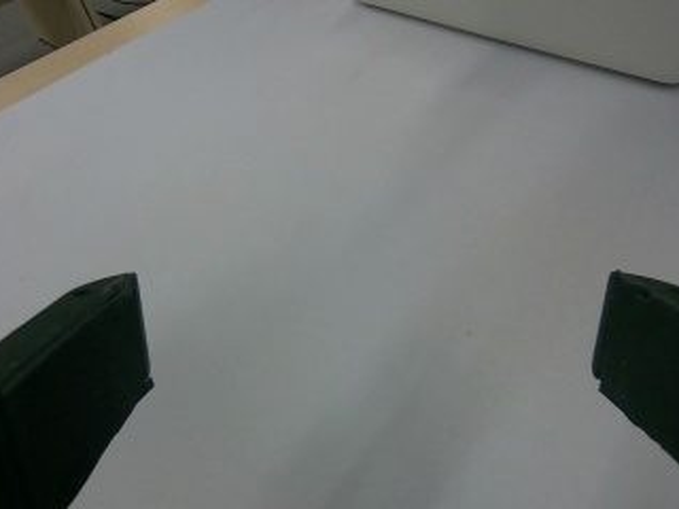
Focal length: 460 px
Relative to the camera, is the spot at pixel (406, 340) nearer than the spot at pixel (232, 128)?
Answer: yes
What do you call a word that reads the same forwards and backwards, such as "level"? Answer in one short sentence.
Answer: A word like that is called a palindrome.
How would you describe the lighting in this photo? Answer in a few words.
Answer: Dim, with soft shadows
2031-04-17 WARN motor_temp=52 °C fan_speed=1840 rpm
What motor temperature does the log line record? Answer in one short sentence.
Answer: The log line records a motor temperature of 52 °C.
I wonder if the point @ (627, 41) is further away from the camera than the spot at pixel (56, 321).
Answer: yes
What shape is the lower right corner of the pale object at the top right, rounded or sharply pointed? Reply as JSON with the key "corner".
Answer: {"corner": "rounded"}
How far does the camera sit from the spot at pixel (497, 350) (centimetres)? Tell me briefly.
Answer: 19.3 centimetres or so.
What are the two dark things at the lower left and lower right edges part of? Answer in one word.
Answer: Gripper
